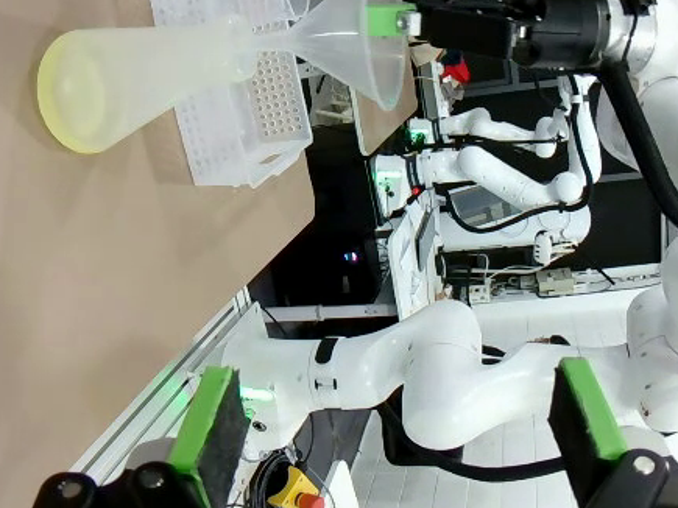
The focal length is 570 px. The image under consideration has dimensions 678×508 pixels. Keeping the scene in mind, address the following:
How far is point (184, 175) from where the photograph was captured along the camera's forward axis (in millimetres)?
590

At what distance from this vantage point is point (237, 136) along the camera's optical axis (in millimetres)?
559

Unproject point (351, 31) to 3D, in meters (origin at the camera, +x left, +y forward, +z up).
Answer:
(-0.006, 0.352, 0.145)

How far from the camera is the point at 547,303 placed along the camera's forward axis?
443.3 centimetres

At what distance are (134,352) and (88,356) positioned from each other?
63 millimetres

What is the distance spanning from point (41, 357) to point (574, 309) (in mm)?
4420

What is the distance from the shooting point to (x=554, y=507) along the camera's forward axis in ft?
8.61

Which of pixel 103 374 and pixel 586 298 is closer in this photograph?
pixel 103 374

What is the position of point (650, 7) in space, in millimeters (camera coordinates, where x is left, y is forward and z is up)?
(-240, 363, 192)

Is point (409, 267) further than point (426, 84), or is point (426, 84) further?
point (426, 84)

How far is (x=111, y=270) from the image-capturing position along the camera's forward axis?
1.528ft

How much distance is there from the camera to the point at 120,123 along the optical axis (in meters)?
0.41

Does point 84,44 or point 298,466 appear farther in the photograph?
point 298,466

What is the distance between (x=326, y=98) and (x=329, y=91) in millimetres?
56

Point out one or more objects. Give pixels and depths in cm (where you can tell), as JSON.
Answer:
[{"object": "funnel", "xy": [357, 30], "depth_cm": 35.0}, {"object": "flask", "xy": [155, 77]}]

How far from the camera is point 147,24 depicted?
1.727ft

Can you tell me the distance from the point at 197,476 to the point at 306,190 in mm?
832

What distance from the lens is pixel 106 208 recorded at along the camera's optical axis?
0.47 metres
